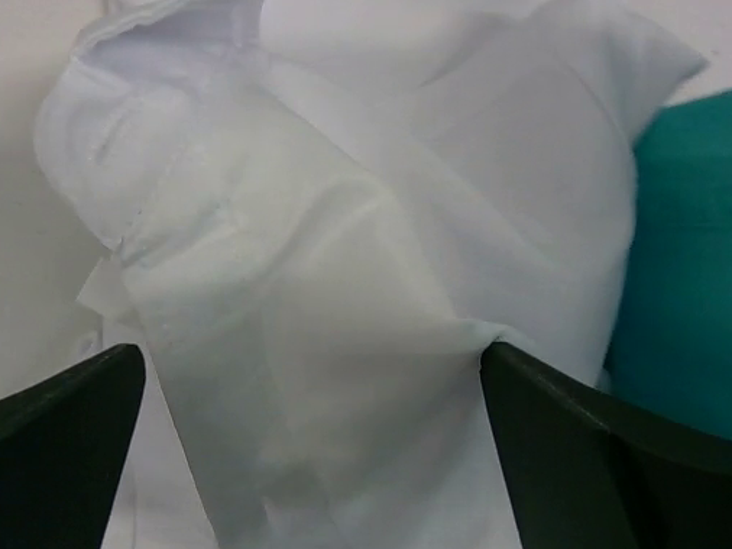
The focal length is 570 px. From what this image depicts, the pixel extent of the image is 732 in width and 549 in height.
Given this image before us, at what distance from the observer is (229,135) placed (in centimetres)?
17.7

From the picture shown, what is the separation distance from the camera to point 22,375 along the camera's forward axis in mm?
207

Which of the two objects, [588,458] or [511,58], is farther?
[511,58]

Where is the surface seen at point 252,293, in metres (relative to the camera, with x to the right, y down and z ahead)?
(-0.032, 0.005, 0.156)

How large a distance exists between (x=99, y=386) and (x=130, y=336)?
95mm

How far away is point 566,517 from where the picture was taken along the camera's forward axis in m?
0.098

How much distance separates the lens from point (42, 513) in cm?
9.4

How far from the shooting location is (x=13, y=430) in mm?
87

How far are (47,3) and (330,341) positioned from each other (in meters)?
0.177

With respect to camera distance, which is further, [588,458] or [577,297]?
[577,297]

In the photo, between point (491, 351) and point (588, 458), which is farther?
point (491, 351)

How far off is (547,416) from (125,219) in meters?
0.129

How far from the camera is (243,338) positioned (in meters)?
0.155

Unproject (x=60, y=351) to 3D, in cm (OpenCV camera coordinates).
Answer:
(-11.9, 3.0, 21.1)

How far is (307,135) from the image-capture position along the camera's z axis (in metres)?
0.178

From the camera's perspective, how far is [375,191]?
16.8 cm

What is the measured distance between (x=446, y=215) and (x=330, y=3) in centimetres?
10.5

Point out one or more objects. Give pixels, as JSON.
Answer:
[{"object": "teal garment", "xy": [719, 254]}]
